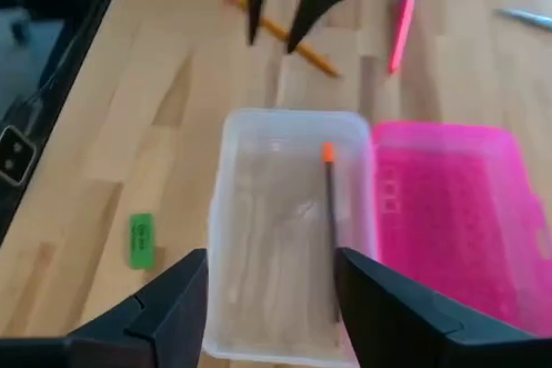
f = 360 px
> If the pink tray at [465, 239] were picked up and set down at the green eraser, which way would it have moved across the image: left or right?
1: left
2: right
1
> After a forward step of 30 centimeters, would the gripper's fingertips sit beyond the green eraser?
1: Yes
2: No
1
